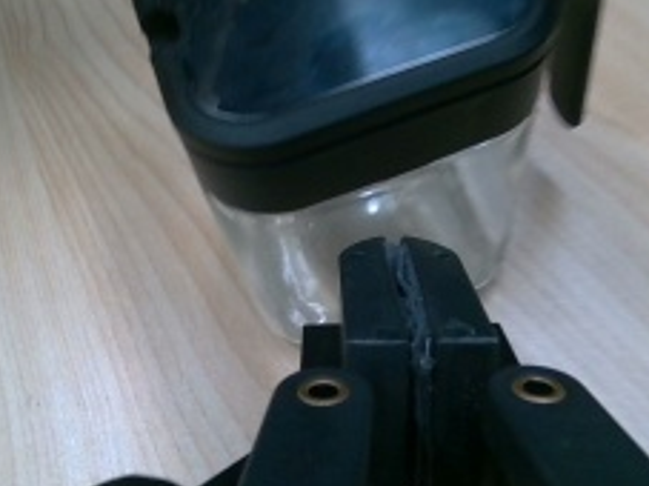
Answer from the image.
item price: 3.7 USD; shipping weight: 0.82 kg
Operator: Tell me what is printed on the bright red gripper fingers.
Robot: The gripper fingers are black, not red.
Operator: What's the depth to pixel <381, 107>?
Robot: 0.103 meters.
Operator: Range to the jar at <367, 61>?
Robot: 0.107 meters.
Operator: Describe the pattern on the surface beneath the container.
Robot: It has a light wood grain with fine streaks running along it.
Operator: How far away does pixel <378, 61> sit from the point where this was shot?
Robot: 0.107 meters.
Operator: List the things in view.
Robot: A clear container with a dark lid, a gripper, and a wooden surface.
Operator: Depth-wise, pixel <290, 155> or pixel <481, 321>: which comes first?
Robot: Pixel <481, 321>.
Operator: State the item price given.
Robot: The item price is 3.7 USD.
